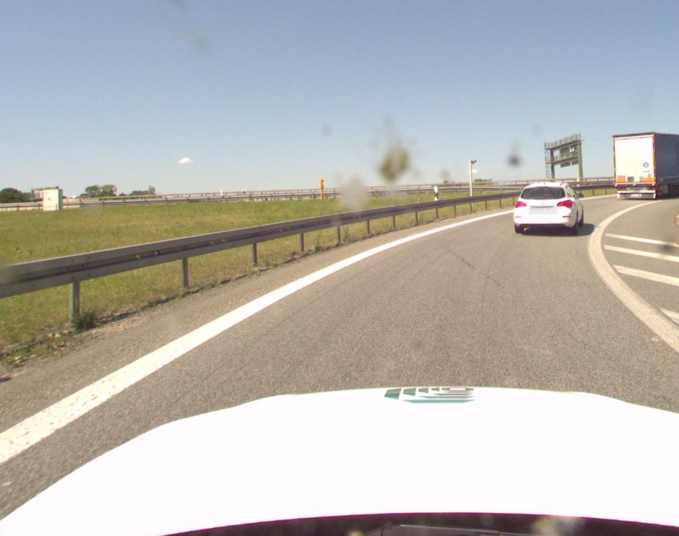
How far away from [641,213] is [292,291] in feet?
63.2

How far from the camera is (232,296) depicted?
7650 mm

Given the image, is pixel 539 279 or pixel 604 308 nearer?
pixel 604 308

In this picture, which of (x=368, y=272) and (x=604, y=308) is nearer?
(x=604, y=308)

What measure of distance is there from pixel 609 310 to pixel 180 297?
544 centimetres

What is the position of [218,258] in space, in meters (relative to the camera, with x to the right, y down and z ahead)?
(-2.43, -0.25, 12.04)

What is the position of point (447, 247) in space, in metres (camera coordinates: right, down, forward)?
(2.55, -0.45, 12.61)

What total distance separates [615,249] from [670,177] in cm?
2447

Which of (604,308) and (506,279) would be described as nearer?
(604,308)

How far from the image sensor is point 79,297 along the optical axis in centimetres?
804

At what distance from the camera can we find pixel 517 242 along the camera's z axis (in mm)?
13332

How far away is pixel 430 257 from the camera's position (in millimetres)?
10845

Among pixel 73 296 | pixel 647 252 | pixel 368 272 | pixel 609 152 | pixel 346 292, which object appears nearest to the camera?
pixel 346 292

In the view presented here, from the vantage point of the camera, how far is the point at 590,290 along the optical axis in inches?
293

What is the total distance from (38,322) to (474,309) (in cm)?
498

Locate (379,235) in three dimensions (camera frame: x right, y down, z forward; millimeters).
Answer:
(1169, -890, 15349)

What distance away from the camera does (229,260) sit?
11608mm

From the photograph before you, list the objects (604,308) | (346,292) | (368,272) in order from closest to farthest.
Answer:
1. (604,308)
2. (346,292)
3. (368,272)

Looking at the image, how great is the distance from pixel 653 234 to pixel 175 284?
12.2 metres

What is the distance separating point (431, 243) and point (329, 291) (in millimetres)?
6006

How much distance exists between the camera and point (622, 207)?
24.9m

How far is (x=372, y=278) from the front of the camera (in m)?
8.77

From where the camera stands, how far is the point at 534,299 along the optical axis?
23.0 feet
